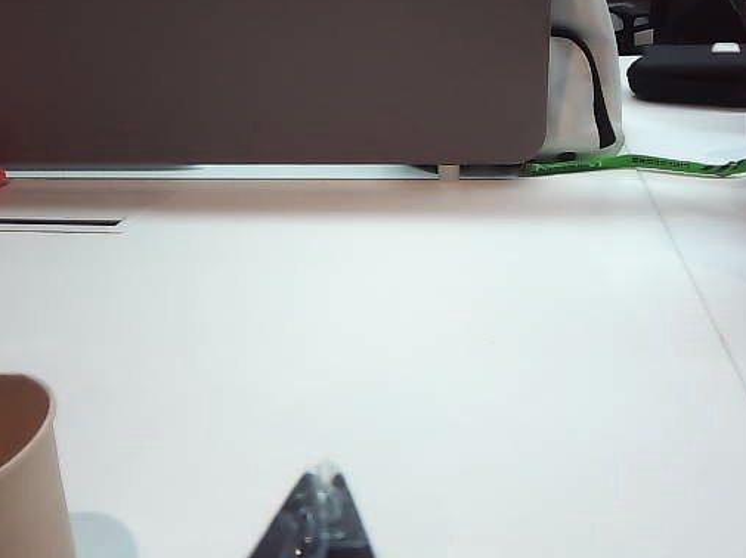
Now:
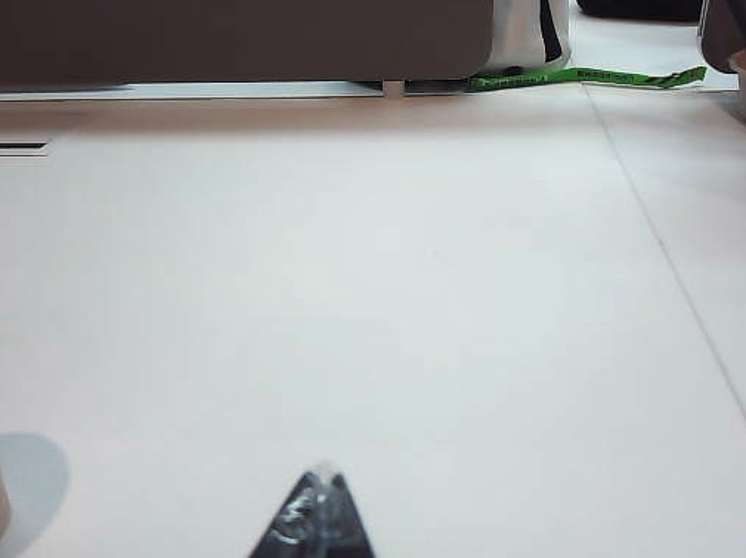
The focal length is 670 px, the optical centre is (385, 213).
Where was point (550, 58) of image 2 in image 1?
[604, 144]
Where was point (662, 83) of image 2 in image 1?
[719, 171]
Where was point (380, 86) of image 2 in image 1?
[436, 169]
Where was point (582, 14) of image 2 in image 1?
[635, 98]
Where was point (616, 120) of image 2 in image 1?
[672, 208]
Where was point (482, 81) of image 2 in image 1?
[536, 166]
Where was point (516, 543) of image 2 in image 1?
out of view
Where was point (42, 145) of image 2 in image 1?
[116, 222]
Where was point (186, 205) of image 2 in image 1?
[250, 286]
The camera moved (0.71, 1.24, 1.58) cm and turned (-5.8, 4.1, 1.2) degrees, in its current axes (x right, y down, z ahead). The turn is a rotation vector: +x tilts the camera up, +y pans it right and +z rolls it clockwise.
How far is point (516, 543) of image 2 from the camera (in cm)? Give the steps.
Match in image 1: out of view, so can't triangulate
Depth ≈ 25.5 cm
